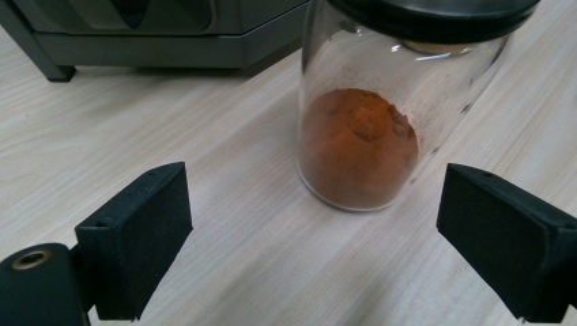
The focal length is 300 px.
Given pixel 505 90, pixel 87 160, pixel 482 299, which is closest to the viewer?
pixel 482 299

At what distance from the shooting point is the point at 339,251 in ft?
0.310

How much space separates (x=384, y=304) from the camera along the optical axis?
85 mm

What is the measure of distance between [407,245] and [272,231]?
45mm

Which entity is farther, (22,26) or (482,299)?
(22,26)

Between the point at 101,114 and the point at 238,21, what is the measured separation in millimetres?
71

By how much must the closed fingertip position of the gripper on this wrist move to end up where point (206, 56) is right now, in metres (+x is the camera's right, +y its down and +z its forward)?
(-0.045, -0.052, 0.012)

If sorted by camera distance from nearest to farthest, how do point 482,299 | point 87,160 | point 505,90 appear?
point 482,299
point 87,160
point 505,90

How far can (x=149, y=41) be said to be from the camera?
12.0cm

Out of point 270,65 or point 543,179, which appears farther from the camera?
point 270,65

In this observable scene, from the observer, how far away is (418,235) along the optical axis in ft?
0.323

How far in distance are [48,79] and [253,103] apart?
0.315 ft

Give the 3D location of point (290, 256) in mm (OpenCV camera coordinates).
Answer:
(1, 30, 93)

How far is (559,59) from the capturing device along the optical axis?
163mm

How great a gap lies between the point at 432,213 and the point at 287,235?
5.2cm

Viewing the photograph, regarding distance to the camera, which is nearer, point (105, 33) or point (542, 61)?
point (105, 33)

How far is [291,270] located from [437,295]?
44 millimetres

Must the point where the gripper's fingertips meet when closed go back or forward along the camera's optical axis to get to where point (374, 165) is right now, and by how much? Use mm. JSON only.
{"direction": "back", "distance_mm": 31}

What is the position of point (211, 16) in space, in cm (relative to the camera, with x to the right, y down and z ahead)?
(-2.8, -5.4, 10.9)

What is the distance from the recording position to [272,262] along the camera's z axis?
0.092 meters

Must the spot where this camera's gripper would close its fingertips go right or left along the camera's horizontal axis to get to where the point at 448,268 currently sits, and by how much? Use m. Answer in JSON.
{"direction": "right", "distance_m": 0.040}

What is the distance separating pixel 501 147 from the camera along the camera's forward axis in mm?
123

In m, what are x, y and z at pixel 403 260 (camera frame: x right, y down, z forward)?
(0.037, 0.031, 0.093)

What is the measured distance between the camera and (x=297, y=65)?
14.9 centimetres

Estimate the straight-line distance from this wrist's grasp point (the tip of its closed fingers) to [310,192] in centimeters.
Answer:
0.7

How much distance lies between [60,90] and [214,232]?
0.104 metres

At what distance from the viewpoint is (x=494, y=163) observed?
0.117 metres
